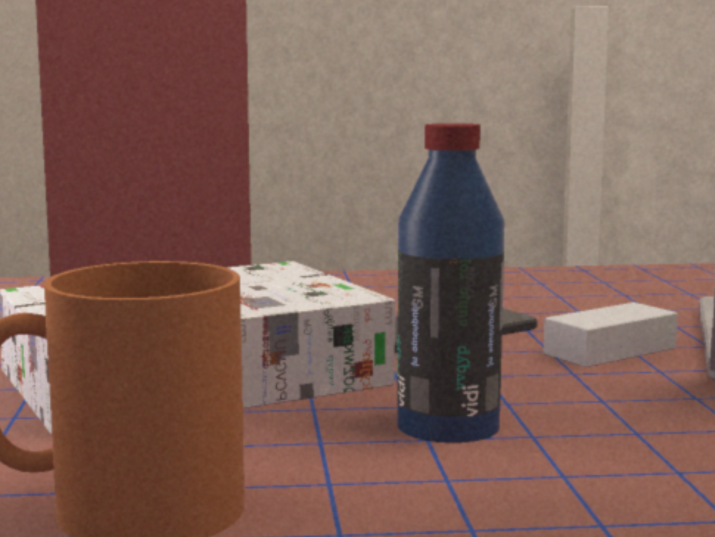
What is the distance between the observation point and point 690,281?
1.04m

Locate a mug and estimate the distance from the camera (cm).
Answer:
(133, 402), 45.4 cm

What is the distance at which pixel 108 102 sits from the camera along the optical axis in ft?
7.47

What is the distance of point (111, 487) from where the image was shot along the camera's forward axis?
462 millimetres

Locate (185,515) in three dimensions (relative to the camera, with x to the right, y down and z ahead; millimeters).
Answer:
(-75, 107, 470)

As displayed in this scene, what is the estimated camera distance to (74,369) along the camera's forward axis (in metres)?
0.46

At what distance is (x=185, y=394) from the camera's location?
18.14 inches

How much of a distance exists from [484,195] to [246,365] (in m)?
0.18

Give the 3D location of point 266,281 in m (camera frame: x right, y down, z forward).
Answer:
(-0.063, 0.009, 0.751)

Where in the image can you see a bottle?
(450, 295)

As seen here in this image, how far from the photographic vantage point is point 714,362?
710 mm

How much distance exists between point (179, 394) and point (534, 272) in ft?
2.19

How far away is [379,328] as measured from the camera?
27.24 inches

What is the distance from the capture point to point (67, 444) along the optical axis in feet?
1.54

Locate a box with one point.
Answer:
[609,334]
